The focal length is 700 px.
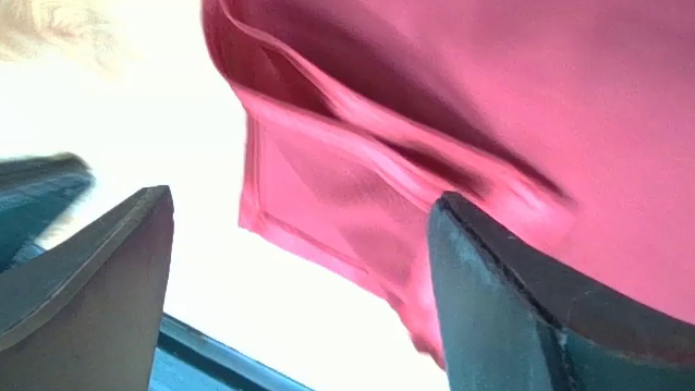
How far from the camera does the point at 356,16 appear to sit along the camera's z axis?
198 millimetres

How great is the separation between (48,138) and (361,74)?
7.73 inches

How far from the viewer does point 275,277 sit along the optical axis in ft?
1.008

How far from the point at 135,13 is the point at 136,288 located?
155mm

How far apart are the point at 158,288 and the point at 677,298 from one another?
0.146 meters

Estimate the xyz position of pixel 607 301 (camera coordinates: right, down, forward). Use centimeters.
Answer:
(3.1, 1.2, 8.9)

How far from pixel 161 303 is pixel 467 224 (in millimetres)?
63

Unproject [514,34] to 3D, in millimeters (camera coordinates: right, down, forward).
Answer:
(42, -41, 177)

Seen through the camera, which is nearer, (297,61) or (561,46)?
(561,46)

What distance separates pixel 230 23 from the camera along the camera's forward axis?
217 mm

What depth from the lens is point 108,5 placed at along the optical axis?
249 mm

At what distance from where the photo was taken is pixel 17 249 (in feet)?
0.737

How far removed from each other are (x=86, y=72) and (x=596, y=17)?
0.205m

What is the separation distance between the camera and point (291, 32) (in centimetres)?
21.3

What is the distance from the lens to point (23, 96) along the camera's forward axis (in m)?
0.323

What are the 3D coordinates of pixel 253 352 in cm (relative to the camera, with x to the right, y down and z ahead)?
(-4.8, 7.9, 36.4)

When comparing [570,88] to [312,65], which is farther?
[312,65]

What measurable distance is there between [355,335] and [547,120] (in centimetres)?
14.7

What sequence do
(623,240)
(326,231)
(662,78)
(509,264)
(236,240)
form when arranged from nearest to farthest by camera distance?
1. (509,264)
2. (662,78)
3. (623,240)
4. (326,231)
5. (236,240)

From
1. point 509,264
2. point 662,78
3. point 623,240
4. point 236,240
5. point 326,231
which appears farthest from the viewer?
point 236,240

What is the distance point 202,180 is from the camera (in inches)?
11.42

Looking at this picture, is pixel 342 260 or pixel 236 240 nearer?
pixel 342 260

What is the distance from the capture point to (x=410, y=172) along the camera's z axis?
0.211 m
